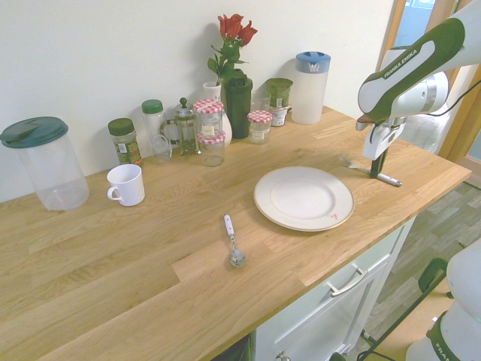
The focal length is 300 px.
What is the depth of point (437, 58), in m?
0.463
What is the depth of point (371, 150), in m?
0.731
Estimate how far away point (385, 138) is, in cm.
75.4
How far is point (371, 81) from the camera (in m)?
0.605
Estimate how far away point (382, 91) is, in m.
0.580
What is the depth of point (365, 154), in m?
0.746
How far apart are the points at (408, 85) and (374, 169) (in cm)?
34.8
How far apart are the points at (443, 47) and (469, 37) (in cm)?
3.2
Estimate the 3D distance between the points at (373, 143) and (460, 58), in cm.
28.8
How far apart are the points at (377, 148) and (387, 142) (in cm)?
6.9
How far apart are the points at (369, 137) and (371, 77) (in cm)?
16.3
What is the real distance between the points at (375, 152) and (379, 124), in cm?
6.7
